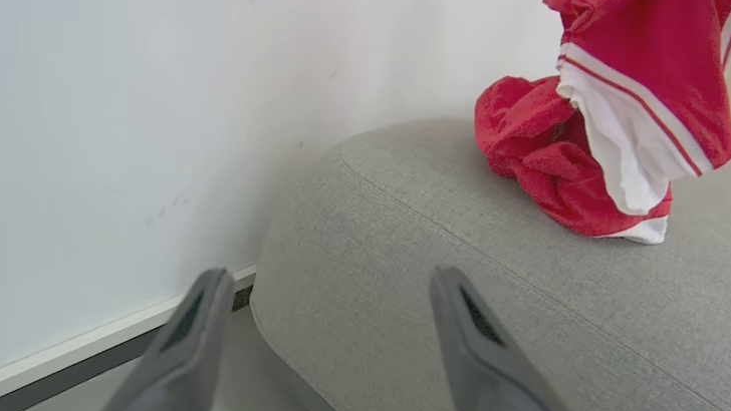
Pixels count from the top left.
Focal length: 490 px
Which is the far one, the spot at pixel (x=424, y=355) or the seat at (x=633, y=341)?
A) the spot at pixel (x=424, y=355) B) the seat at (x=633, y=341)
A
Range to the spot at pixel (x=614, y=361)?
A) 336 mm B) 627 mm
A
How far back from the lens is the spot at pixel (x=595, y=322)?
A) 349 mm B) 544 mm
A
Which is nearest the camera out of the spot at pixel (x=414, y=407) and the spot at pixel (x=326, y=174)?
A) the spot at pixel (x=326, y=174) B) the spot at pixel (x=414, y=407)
B
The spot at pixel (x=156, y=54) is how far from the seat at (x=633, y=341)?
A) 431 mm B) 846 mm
A
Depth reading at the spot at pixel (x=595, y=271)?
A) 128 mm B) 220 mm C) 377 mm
C
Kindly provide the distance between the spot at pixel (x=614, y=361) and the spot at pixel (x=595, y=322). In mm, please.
28 mm
